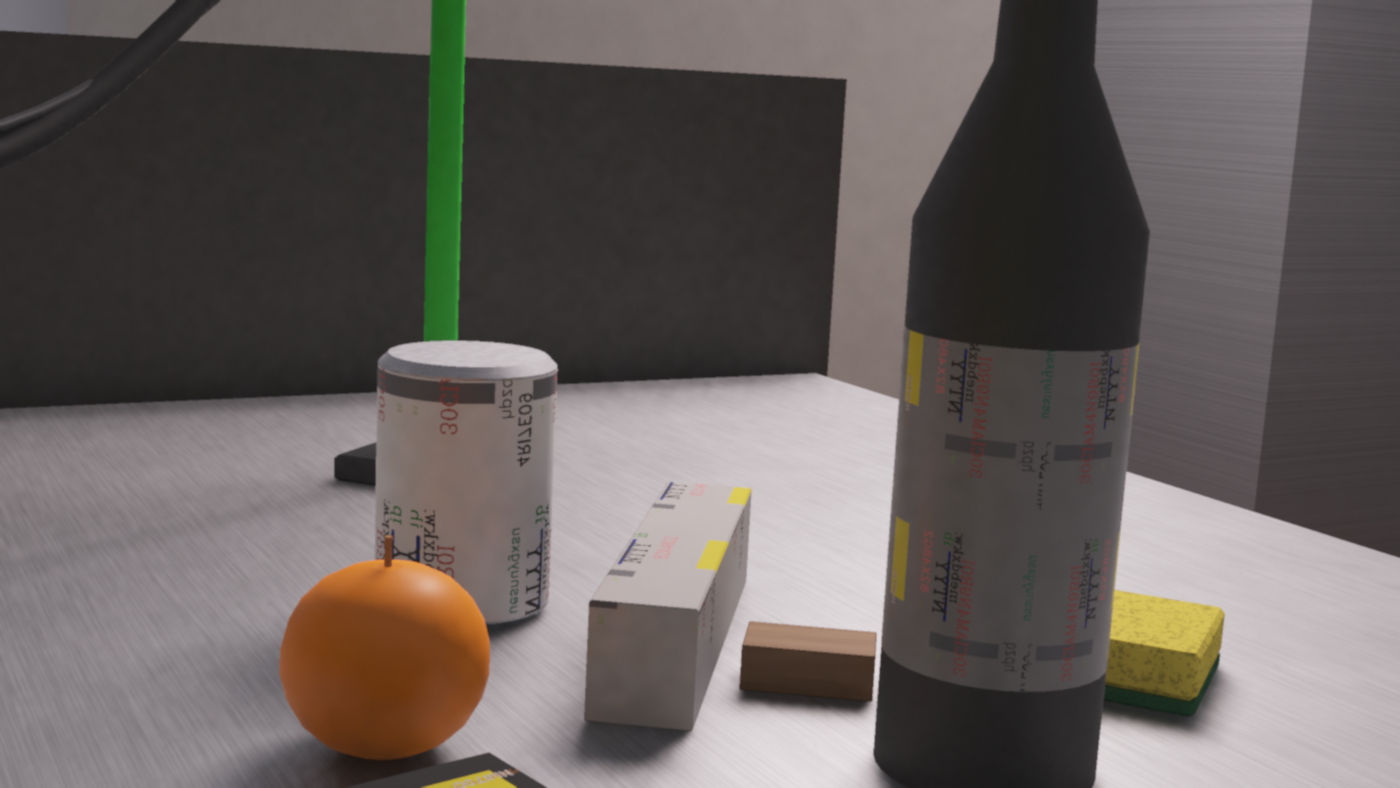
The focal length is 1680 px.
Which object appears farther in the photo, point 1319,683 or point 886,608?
point 1319,683

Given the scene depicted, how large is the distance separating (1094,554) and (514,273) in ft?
2.459

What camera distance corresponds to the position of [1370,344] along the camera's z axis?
2299mm

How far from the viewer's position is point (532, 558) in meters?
0.697

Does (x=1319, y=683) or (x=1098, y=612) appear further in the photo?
(x=1319, y=683)

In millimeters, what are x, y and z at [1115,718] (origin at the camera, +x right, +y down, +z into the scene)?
(155, 121, 629)

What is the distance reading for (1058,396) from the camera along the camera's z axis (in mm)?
519

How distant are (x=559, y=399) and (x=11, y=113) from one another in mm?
404

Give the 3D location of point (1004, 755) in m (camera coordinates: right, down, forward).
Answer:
(0.098, 0.116, 0.540)

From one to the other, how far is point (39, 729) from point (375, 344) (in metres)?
0.635

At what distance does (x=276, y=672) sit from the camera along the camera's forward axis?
0.632 metres

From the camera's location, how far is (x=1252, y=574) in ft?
2.745

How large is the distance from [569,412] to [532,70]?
0.822 ft

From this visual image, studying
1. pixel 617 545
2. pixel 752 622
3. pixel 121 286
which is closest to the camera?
pixel 752 622

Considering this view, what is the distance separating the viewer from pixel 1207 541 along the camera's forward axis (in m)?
0.897

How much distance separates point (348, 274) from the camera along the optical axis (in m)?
1.165

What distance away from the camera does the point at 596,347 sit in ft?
4.162
